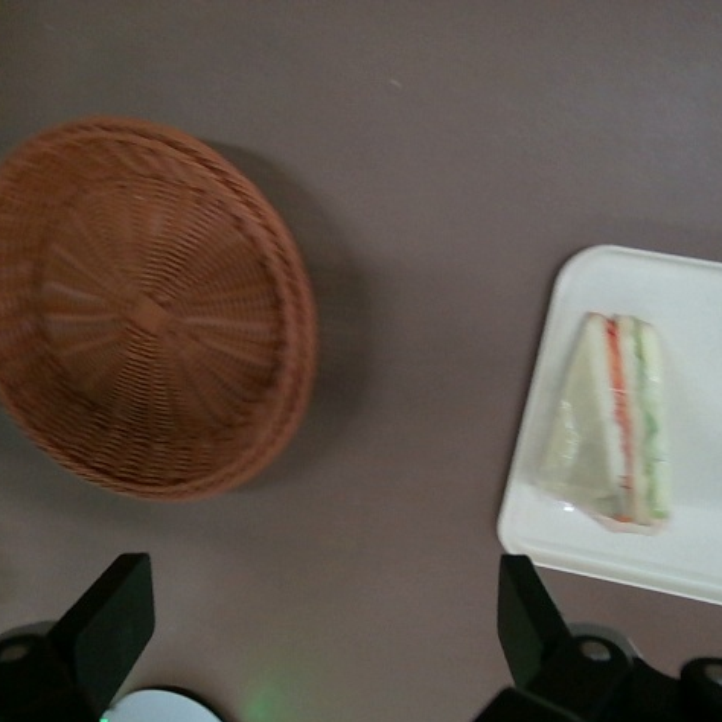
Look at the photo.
Question: The basket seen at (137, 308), left of the hand or right of it?
Answer: Left.

Question: camera view, up or down, to get the fingers pointed at the basket
Answer: Up.

Question: Would a 20 in advance of the TCP along its approach vector fall short of the basket? Reply YES or NO.
Answer: NO.

